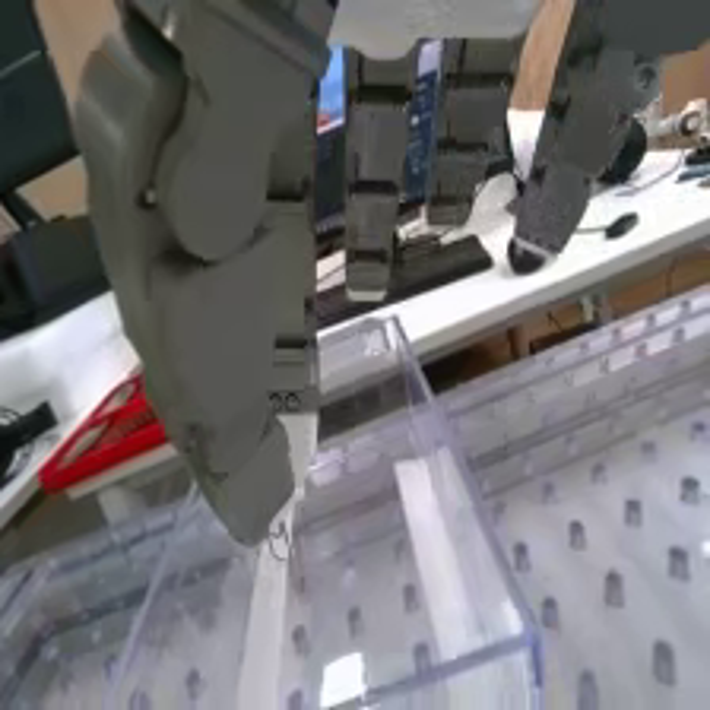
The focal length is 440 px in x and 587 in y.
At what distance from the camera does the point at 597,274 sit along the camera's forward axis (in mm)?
589

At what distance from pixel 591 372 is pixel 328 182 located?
0.733m

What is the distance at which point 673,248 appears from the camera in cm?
58.6

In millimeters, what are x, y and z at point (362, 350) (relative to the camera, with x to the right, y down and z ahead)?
(2, -2, 267)

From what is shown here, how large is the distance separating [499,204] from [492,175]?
0.190 meters

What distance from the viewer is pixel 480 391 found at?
0.982 ft

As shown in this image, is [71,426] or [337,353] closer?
[337,353]

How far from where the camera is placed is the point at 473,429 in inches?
10.75

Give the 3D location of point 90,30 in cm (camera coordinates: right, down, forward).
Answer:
(-141.5, -128.1, 226.2)

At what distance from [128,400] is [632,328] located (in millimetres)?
756

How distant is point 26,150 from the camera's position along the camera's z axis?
3.102 ft

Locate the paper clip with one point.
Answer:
(283,546)

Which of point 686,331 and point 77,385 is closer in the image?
point 686,331

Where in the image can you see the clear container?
[502, 648]

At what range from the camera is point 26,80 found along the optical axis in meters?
0.912

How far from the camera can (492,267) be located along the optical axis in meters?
0.718

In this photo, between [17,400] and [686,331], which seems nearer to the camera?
[686,331]

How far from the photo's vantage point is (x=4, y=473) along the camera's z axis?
2.226 feet

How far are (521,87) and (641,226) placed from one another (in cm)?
191.5
